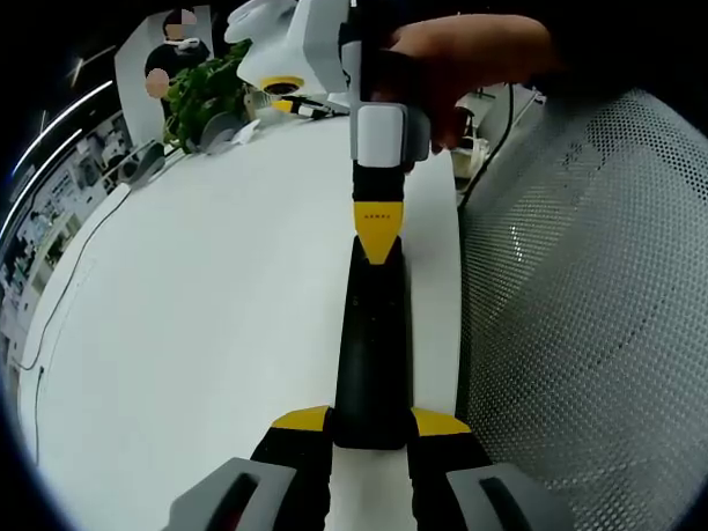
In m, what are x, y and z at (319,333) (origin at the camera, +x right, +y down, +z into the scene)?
(-0.022, 0.043, 0.151)

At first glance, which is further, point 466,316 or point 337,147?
point 337,147

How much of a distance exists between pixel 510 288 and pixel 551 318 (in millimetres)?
39

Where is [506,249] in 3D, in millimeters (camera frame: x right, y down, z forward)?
(104, -13, 145)

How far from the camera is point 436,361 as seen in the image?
131 mm

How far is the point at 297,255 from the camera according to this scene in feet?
0.66

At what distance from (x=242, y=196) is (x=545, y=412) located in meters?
0.35

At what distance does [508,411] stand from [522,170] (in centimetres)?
16.7

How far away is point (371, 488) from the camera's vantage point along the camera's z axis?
85 millimetres

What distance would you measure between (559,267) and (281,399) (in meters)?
0.17

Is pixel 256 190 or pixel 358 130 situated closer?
pixel 358 130

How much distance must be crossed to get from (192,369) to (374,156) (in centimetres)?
17.9

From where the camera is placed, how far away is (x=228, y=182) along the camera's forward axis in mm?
318

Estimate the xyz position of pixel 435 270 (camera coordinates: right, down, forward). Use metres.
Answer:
(0.061, 0.003, 0.177)

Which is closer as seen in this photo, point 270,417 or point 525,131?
point 270,417

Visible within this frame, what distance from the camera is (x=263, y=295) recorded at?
0.575 ft

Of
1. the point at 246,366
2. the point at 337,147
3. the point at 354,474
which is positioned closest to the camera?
the point at 354,474

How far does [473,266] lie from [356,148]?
0.13 metres

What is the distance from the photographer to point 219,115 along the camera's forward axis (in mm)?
392

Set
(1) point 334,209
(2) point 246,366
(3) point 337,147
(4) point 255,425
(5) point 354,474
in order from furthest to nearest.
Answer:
1. (3) point 337,147
2. (1) point 334,209
3. (2) point 246,366
4. (4) point 255,425
5. (5) point 354,474

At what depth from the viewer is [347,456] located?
0.325 feet

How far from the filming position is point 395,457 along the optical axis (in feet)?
0.32

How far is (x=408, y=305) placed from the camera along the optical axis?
0.16 metres
